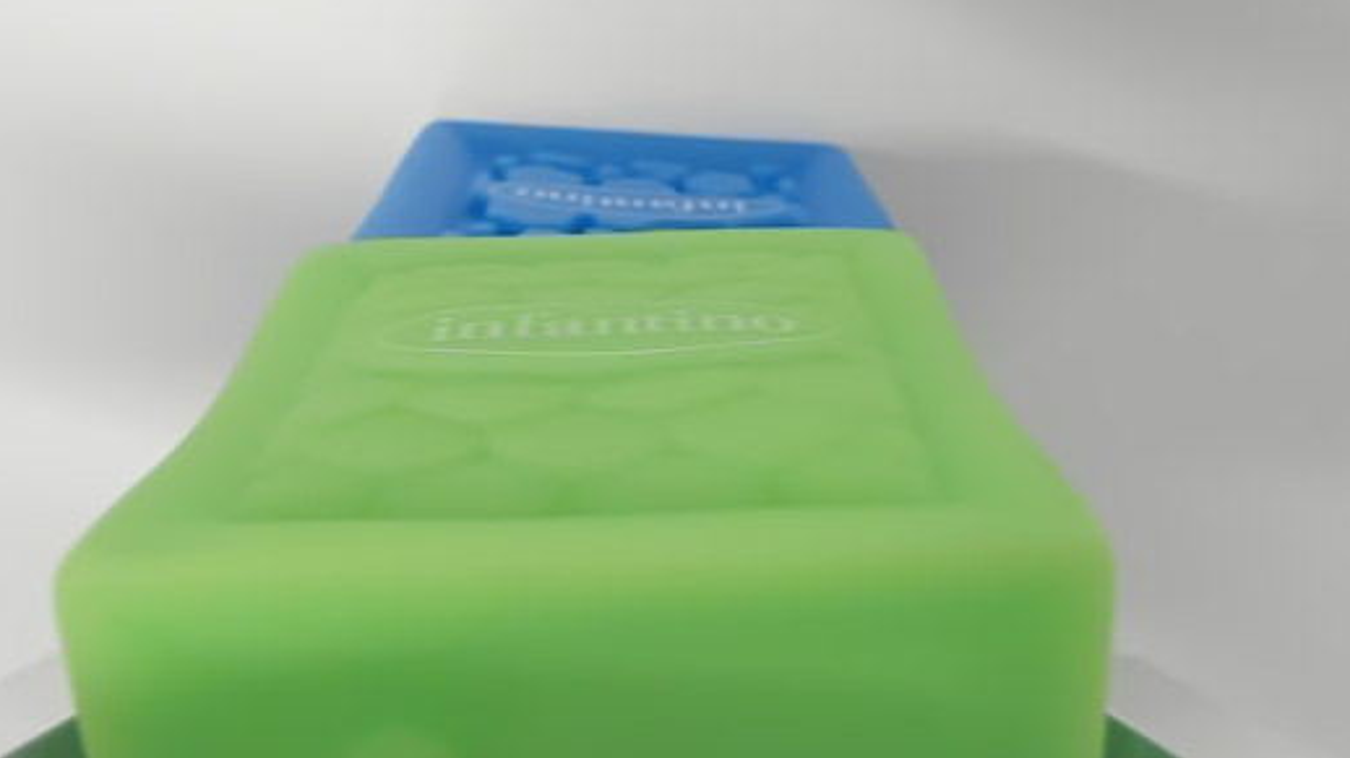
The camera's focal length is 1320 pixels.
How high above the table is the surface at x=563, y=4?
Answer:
0.0 cm
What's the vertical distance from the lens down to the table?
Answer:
16.2 cm
